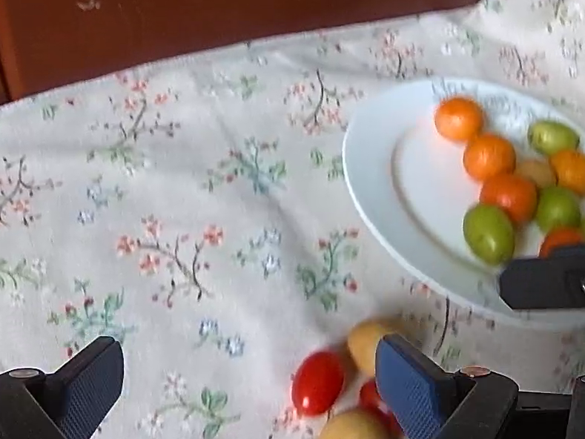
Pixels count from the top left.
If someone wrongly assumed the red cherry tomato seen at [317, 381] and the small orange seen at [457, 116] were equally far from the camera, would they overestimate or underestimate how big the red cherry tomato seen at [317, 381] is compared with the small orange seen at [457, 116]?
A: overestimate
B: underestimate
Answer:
A
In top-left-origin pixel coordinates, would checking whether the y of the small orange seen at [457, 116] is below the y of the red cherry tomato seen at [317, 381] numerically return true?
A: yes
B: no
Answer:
A
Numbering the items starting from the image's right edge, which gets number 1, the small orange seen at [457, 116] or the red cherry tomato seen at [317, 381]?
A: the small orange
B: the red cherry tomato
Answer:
A
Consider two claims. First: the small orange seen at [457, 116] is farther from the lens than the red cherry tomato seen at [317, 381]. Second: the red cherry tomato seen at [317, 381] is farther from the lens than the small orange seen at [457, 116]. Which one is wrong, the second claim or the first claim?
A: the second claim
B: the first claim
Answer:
A
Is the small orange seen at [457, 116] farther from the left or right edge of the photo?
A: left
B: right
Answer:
A
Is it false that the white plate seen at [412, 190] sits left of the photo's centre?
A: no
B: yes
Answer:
B
